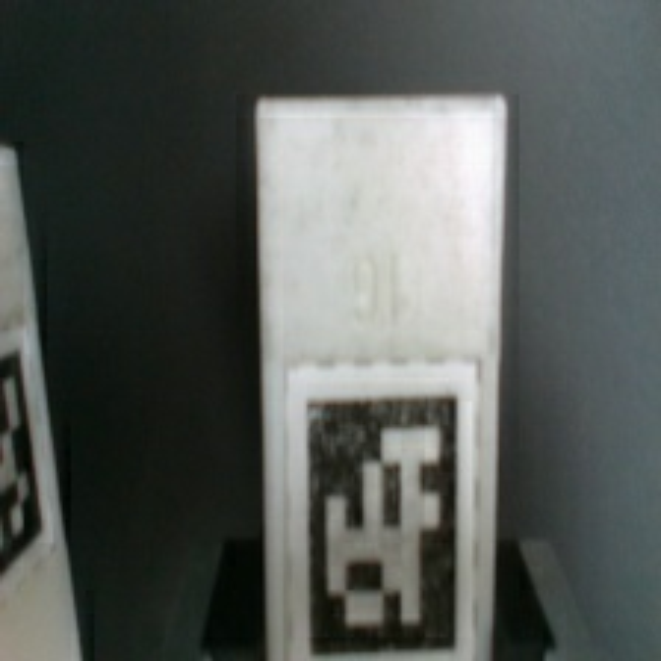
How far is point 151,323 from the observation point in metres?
0.09

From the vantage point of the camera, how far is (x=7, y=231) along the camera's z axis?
8.5cm

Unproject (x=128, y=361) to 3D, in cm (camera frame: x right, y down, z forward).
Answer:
(-4.2, 0.4, 9.4)

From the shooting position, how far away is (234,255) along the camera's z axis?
0.304 feet

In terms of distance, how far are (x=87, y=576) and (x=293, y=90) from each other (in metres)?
0.07

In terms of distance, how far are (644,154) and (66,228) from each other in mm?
114

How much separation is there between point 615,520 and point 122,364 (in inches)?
4.01

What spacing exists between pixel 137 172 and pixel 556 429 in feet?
0.29

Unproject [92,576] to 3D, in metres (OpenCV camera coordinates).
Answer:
(-0.050, 0.029, 0.097)

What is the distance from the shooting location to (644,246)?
3.63 inches

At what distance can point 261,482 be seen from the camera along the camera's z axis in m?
0.10

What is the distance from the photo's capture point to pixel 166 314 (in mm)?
93

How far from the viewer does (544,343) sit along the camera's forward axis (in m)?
0.09

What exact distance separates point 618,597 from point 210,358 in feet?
0.29

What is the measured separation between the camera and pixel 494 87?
9.0 cm

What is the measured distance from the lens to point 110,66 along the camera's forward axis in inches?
3.55

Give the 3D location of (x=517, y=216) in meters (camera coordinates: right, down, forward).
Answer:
(0.036, -0.012, 0.092)

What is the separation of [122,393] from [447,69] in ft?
0.24
